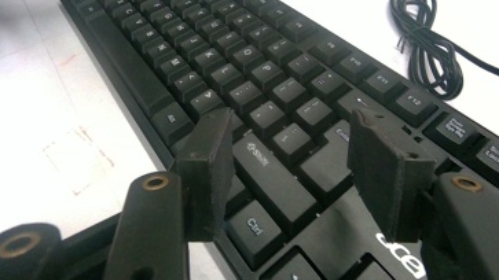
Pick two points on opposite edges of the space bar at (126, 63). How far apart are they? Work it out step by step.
Real size ≈ 1.6 cm
Edges: (117, 70), (139, 55)
Size in the image = √((139 - 117)² + (70 - 55)²) = 27 px
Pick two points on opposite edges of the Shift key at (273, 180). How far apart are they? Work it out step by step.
Real size ≈ 1.8 cm
Edges: (256, 197), (286, 169)
Size in the image = √((286 - 256)² + (197 - 169)²) = 41 px
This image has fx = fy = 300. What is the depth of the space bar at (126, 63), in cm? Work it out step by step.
Distance = focal length × real size / size in the image = 300 × 1.6 / 27 = 17.8 cm
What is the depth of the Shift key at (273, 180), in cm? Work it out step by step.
Distance = focal length × real size / size in the image = 300 × 1.8 / 41 = 13.2 cm
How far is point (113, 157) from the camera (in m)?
0.166
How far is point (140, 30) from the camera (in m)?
0.205
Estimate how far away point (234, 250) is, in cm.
11.7
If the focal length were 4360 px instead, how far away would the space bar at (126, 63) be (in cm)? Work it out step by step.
Distance = focal length × real size / size in the image = 4360 × 1.6 / 27 = 258.4 cm
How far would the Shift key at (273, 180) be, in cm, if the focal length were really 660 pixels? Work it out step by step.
Distance = focal length × real size / size in the image = 660 × 1.8 / 41 = 29.0 cm
